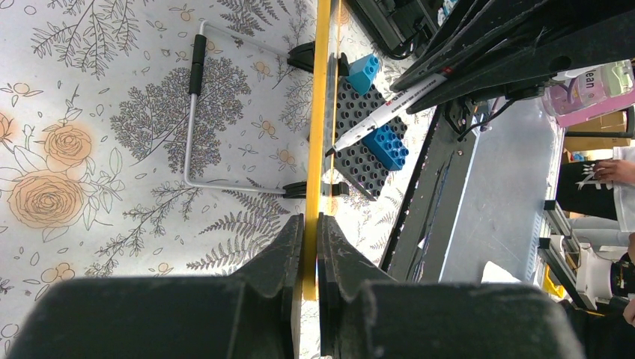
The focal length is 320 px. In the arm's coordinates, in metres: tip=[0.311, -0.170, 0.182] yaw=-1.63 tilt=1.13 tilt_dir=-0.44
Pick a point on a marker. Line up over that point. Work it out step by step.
Marker: at (409, 96)
Where the gripper would land: (197, 222)
Offset right in the picture ≈ 0.059 m
Offset up in the picture ≈ 0.073 m
Picture right, in the arm's axes = (cos(yaw), sin(yaw)) = (cos(-1.63), sin(-1.63)) = (-0.059, -0.998)
Picture up, in the arm's axes = (-sin(yaw), cos(yaw)) = (0.998, -0.059)
Move = offset right · picture right + offset up · picture up = 0.059 · (-0.059, -0.998) + 0.073 · (0.998, -0.059) = (0.069, -0.063) m
New position = tip + move = (0.311, -0.170) + (0.069, -0.063) = (0.380, -0.233) m
Length of the move = √(0.069² + (-0.063)²) = 0.093 m
Lined up before the move (within 0.02 m)? 0.093 ≥ 0.02, so no
